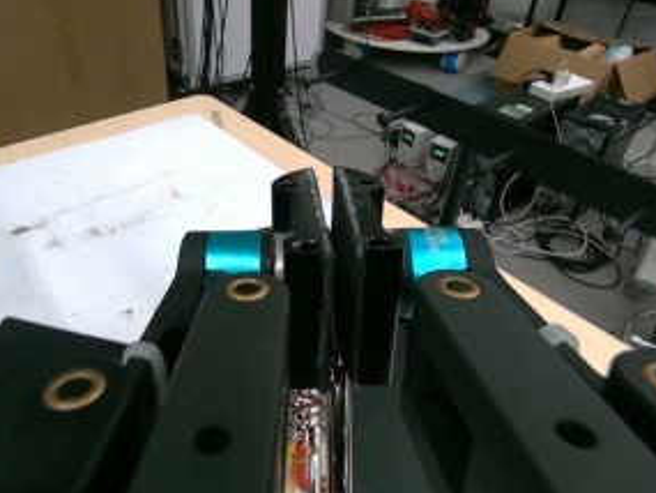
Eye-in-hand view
**How far apart, point to point, are the surface at (47,335) and the surface at (164,72)?**
Around 1.84 meters

**how far away is the surface at (475,31) from the camera in this shot**
Around 2.99 meters

**Can you tell if the surface at (180,120) is more than 1 meter away from the camera?**
No

**Looking from the camera, how much further away is the surface at (206,8) than the surface at (47,335)?**
Around 0.86 meters

**If I drew a straight line from the surface at (475,31) to the surface at (206,8), how long would it be?**
Around 2.23 meters

**I need to know which of the surface at (397,411) and the surface at (164,72) is farther from the camera.**
The surface at (164,72)

**distance from camera to the surface at (643,307)?**
Around 1.45 meters

